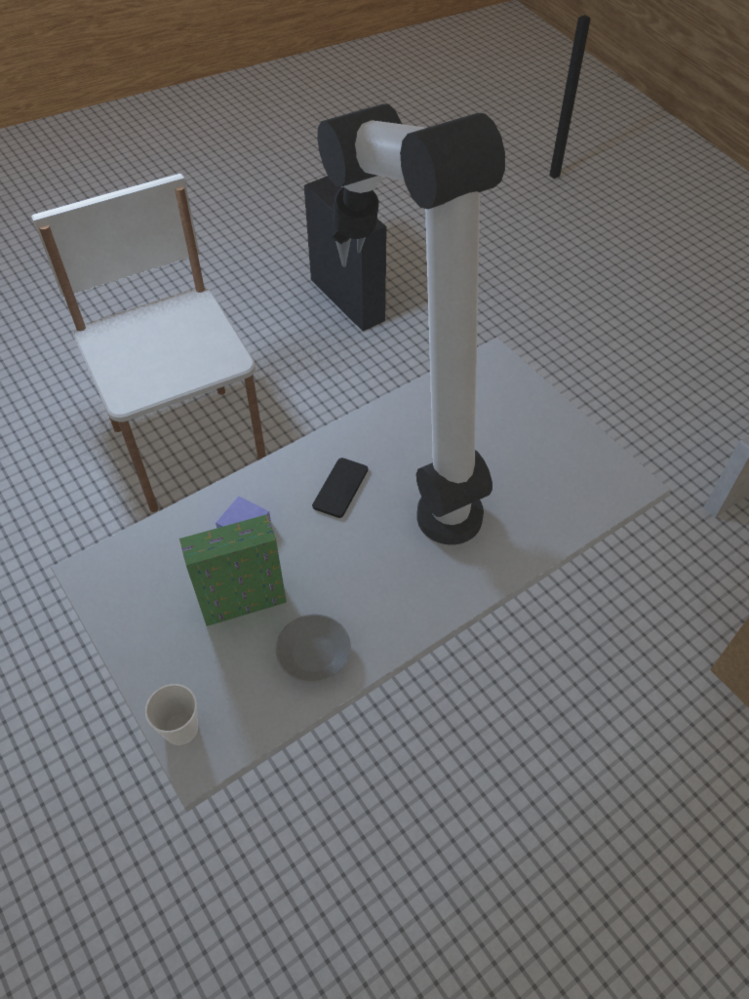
> The phone at pixel (339,488) — depth?
(a) 1.85 metres
(b) 3.51 metres
a
> What's the camera depth reading for the plate at pixel (313,648)?
(a) 1.13 metres
(b) 1.63 metres
b
> Estimate depth: the cup at pixel (173,713).
(a) 5.19 metres
(b) 1.55 metres
(c) 2.31 metres
(d) 3.47 metres
b
> What's the depth of the box at pixel (234,569) in this frame?
(a) 1.54 metres
(b) 0.40 metres
(c) 0.20 metres
(d) 0.79 metres
a
> how far the cup at pixel (173,713) from the plate at pixel (313,648)
(a) 0.28 metres
(b) 0.14 metres
a
> quick q: pixel (207,551) farther from cam than pixel (435,533)?
(a) Yes
(b) No
b
> Pixel (490,489) — depth?
(a) 5.35 metres
(b) 1.70 metres
(c) 0.95 metres
(d) 3.01 metres
b
